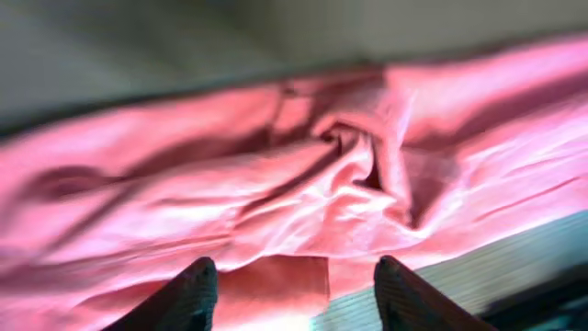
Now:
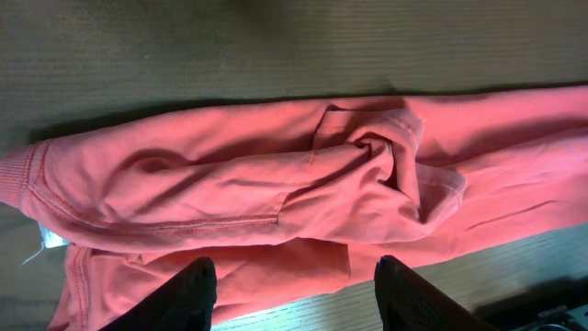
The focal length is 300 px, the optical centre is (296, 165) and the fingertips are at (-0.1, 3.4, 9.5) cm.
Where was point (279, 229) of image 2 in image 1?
[234, 251]
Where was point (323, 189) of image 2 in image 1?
[284, 199]
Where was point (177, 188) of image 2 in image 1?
[94, 216]
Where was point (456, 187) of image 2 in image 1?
[454, 178]
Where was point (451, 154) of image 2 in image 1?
[449, 135]
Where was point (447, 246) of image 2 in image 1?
[453, 242]
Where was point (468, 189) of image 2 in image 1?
[473, 176]
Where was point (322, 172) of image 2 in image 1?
[279, 178]
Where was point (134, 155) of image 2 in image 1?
[35, 179]
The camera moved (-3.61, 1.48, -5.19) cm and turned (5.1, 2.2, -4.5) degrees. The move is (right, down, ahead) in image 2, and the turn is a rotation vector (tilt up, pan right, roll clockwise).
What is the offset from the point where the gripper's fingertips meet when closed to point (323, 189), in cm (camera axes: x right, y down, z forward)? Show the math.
Match in image 1: (284, 199)
Lens distortion: small
Without the rotation = (284, 199) rotated by (-5.1, -2.2, 4.5) degrees = (268, 225)
Disparity in x = 268 - 323 = -55 px
Pixels from centre = 268 - 296 = -28 px
Depth = (focal length × move right - pixels from centre × move ahead) / disparity = (300 × (-3.61) - (-28) × (-5.19)) / (-55) = (-1083 - 145.32) / (-55) = -1228.32 / (-55) = 22.3 cm
Right of the camera = (x - centre x) × depth / focal length = (323 - 296) × 22.3 / 300 = 2.0 cm
Down from the camera = (y - centre y) × depth / focal length = (189 - 165) × 22.3 / 300 = 1.8 cm
Offset = (right, down, depth) - fingertips = (2.0, 1.8, 22.3) - (-0.1, 3.4, 9.5) = (2.1, -1.6, 12.8) cm
Between the fingers? no
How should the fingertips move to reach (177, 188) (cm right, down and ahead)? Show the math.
Match in image 1: (94, 216)
Lens distortion: small
Without the rotation = (94, 216) rotated by (-5.1, -2.2, 4.5) degrees = (68, 228)
Disparity in x = 68 - 177 = -109 px
Pixels from centre = 68 - 296 = -228 px
Depth = (focal length × move right - pixels from centre × move ahead) / disparity = (300 × (-3.61) - (-228) × (-5.19)) / (-109) = (-1083 - 1183.32) / (-109) = -2266.32 / (-109) = 20.8 cm
Right of the camera = (x - centre x) × depth / focal length = (177 - 296) × 20.8 / 300 = -8.3 cm
Down from the camera = (y - centre y) × depth / focal length = (188 - 165) × 20.8 / 300 = 1.6 cm
Offset = (right, down, depth) - fingertips = (-8.3, 1.6, 20.8) - (-0.1, 3.4, 9.5) = (-8.2, -1.8, 11.3) cm
Between the fingers? no
